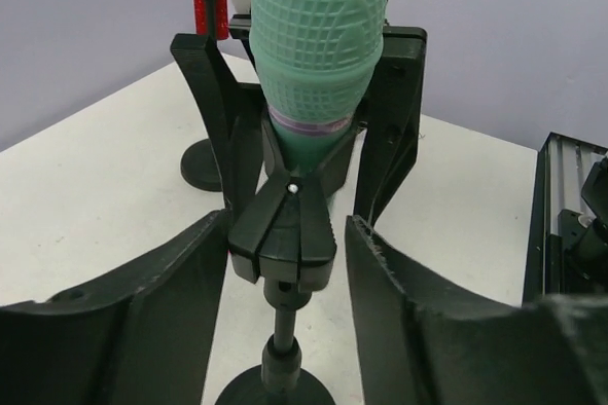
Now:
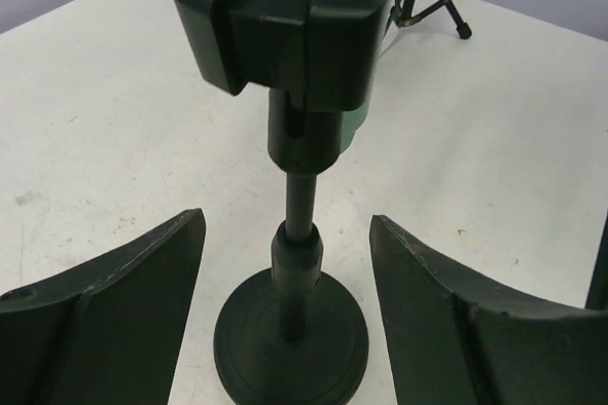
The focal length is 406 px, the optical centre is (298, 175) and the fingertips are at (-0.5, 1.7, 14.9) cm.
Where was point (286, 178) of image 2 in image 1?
[275, 312]
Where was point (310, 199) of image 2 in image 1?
[291, 324]
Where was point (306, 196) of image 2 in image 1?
[289, 323]
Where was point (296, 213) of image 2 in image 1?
[282, 333]
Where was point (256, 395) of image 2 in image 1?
out of view
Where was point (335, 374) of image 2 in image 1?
out of view
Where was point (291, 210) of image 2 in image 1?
[278, 332]
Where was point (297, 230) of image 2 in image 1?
[283, 344]
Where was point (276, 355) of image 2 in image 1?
out of view
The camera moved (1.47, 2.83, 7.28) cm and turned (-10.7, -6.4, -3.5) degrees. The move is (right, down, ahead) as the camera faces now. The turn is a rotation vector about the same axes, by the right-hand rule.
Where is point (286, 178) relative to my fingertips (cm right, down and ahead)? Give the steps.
Match in image 1: (275, 312)
Lens distortion: small
Corrected for the turn = (275, 312) rotated by (10.7, 6.4, 3.5) degrees = (315, 231)
Shift in y = 231 - 178 = 53 px
Pixels from centre = 231 - 175 = 56 px
Depth = (focal length · move down - pixels from centre · move ahead) / shift = (406 · 2.83 - 56 · 7.28) / 53 = (1148.98 - 407.68) / 53 = 741.3 / 53 = 14.0 cm
Right of the camera = (x - centre x) · depth / focal length = (286 - 298) · 14.0 / 406 = -0.4 cm
Down from the camera = (y - centre y) · depth / focal length = (178 - 175) · 14.0 / 406 = 0.1 cm
From the fingertips = (right, down, depth) - fingertips = (-0.4, 0.1, 14.0) - (-0.5, 1.7, 14.9) = (0.1, -1.6, -0.9) cm
Would the fingertips close on that exact spot? maybe
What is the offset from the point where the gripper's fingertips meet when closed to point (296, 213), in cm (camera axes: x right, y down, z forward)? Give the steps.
Match in image 1: (282, 333)
Lens distortion: small
Corrected for the turn = (282, 333) rotated by (10.7, 6.4, 3.5) degrees = (320, 251)
Shift in y = 251 - 213 = 38 px
Pixels from centre = 251 - 175 = 76 px
Depth = (focal length · move down - pixels from centre · move ahead) / shift = (406 · 2.83 - 76 · 7.28) / 38 = (1148.98 - 553.28) / 38 = 595.7 / 38 = 15.7 cm
Right of the camera = (x - centre x) · depth / focal length = (296 - 298) · 15.7 / 406 = -0.1 cm
Down from the camera = (y - centre y) · depth / focal length = (213 - 175) · 15.7 / 406 = 1.5 cm
From the fingertips = (right, down, depth) - fingertips = (-0.1, 1.5, 15.7) - (-0.5, 1.7, 14.9) = (0.4, -0.2, 0.8) cm
Would the fingertips close on that exact spot? maybe
